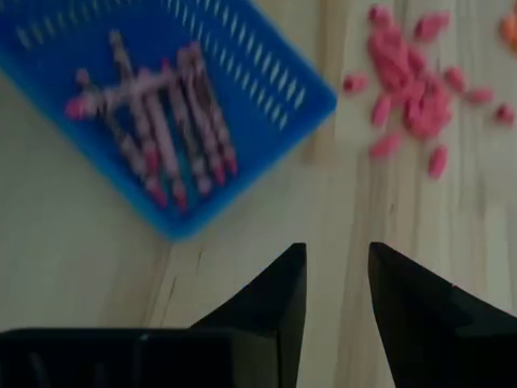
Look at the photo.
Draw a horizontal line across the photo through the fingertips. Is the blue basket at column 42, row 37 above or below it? Above
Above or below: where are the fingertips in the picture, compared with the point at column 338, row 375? Above
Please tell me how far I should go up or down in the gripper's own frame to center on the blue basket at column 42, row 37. 70mm up
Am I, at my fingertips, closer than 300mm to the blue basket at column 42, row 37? Yes
